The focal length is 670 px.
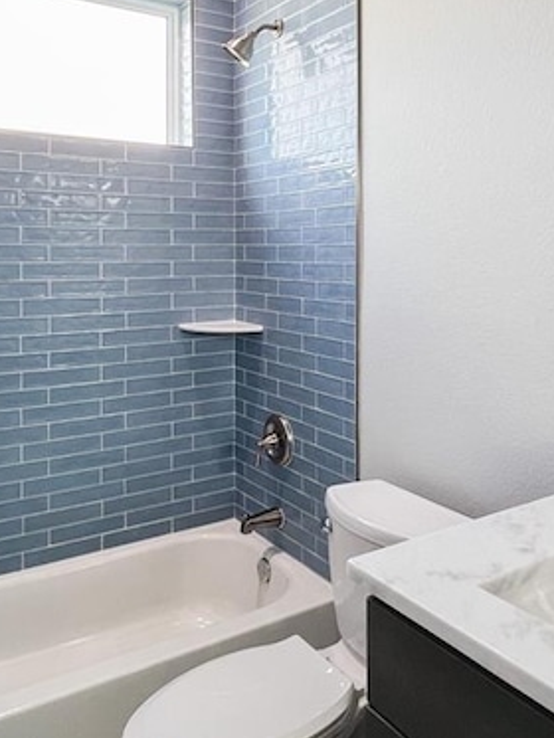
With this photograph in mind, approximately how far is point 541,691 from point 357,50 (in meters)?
1.71

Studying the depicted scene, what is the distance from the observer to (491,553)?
105 centimetres

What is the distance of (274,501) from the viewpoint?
2489 millimetres

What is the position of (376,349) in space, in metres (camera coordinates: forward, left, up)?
(1.92, -0.30, 0.07)

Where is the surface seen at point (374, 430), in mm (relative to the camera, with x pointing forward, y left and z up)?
(1950, -294, -161)

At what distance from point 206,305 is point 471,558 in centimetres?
178

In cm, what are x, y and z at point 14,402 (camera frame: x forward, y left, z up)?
(237, 83, -8)

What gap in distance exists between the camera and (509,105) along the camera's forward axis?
139cm

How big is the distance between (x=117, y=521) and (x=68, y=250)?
97 cm

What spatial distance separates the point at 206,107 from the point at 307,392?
1.16m

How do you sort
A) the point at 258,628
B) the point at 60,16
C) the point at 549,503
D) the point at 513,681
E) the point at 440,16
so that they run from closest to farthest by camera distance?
the point at 513,681, the point at 549,503, the point at 440,16, the point at 258,628, the point at 60,16

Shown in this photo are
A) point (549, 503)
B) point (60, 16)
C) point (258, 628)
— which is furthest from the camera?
point (60, 16)

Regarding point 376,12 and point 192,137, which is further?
point 192,137

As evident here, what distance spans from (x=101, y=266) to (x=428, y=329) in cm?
125

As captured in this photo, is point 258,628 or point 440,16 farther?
point 258,628

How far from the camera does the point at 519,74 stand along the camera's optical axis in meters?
1.36

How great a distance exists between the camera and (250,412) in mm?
2656

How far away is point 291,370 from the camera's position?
2361 mm

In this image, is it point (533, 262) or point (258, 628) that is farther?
point (258, 628)

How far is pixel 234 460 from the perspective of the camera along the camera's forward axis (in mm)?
2771

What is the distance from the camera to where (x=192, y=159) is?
2519 millimetres

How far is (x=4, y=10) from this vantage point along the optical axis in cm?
226

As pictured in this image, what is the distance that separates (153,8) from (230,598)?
7.17ft
